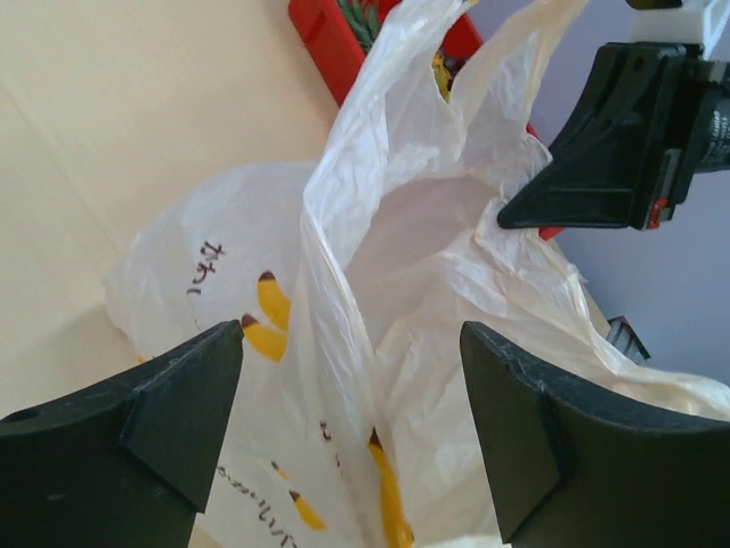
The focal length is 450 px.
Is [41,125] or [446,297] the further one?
[41,125]

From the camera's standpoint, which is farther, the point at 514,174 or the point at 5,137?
the point at 5,137

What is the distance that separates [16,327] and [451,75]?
0.57m

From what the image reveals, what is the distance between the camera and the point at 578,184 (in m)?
0.27

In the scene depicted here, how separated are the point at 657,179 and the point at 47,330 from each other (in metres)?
0.40

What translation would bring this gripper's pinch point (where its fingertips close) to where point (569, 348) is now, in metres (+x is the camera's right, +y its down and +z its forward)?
(0.116, 0.021, 0.093)

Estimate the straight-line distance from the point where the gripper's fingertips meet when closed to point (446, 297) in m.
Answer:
0.14

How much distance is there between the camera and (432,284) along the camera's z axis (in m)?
0.28

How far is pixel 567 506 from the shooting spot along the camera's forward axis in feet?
0.25

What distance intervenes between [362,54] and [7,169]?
0.35 metres

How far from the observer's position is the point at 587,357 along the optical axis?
0.24 meters

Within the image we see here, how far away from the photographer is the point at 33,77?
35.5cm

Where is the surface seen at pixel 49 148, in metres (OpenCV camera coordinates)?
(-0.248, -0.102, 0.343)

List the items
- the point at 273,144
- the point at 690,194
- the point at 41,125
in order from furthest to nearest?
the point at 690,194
the point at 273,144
the point at 41,125

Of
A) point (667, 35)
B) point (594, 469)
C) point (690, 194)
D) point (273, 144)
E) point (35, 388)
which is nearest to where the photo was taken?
point (594, 469)

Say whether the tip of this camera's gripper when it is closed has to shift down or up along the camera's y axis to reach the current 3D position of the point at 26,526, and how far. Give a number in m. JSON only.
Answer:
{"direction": "down", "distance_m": 0.018}

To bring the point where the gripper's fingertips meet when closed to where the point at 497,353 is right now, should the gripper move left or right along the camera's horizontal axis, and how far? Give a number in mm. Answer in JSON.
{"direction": "right", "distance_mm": 39}

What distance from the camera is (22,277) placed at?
304mm

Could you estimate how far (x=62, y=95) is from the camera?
0.36m

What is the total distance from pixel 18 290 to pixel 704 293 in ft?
2.74

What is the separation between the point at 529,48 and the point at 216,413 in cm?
23.0

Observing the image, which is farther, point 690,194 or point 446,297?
point 690,194

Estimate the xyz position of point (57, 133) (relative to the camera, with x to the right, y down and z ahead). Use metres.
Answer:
(-0.247, -0.117, 0.351)

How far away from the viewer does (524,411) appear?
0.314ft

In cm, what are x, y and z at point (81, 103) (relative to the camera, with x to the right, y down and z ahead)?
(-24.0, -14.8, 36.9)

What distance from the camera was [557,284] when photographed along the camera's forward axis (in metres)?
0.26

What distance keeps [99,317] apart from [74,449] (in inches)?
11.72
